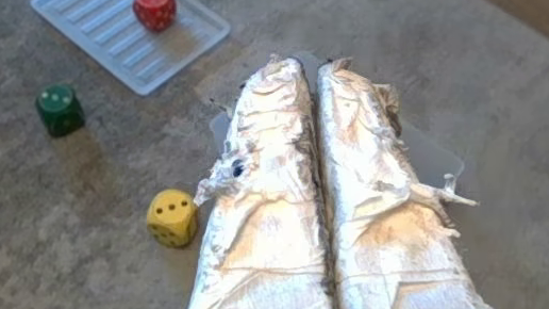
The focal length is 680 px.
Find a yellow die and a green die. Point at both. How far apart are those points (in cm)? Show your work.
Yellow die: at (170, 216), depth ≈ 78.9 cm
Green die: at (57, 102), depth ≈ 88.3 cm
Offset in the image plane ≈ 20.7 cm
Depth offset = 88.3 − 78.9 = 9.4 cm
Straight-line distance = √(offset in the image plane² + depth offset²) = √(20.7² + 9.4²) = 22.7 cm
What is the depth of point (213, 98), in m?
0.959
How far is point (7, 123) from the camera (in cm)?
92.9
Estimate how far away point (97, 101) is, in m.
0.951
